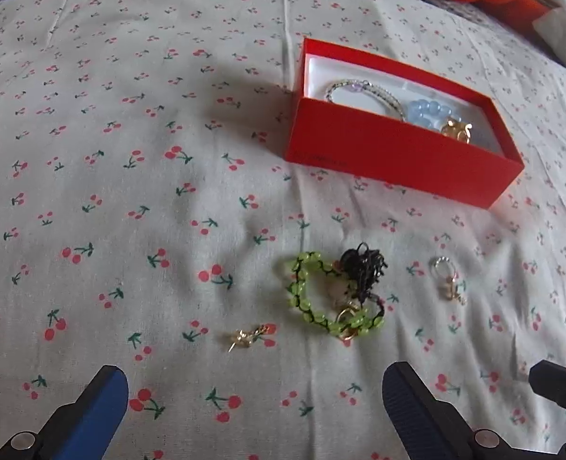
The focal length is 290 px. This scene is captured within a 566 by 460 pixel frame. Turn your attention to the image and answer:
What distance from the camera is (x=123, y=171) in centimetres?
20.6

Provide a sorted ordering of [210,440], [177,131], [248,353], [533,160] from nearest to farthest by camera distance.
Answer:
1. [210,440]
2. [248,353]
3. [177,131]
4. [533,160]

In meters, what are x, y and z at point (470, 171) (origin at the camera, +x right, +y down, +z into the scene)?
(0.141, -0.047, 0.232)

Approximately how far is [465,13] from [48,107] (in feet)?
2.712

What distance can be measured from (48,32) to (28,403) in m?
0.449

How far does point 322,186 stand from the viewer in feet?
0.775

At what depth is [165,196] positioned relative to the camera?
0.200m

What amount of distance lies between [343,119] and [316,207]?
0.198 ft

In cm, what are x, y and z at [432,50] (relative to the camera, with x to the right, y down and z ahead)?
(21.0, -25.3, 40.6)

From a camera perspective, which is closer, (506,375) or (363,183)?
(506,375)

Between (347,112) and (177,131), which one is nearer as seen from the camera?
(347,112)

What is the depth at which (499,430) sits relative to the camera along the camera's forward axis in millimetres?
145

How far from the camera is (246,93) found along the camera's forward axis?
0.277 m

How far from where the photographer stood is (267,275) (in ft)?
0.608

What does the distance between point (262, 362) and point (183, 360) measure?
38 mm

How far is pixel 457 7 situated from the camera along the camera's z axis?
24.93 inches

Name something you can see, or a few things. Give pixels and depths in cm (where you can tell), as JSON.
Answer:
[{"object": "small gold earring", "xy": [249, 337], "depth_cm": 16.6}, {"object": "silver ring charm", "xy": [446, 279]}, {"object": "cherry-print sheet", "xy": [67, 184], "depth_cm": 19.5}, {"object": "green bead bracelet", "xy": [315, 295]}, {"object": "red box", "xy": [393, 155], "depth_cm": 23.3}]

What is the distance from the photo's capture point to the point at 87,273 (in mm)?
166
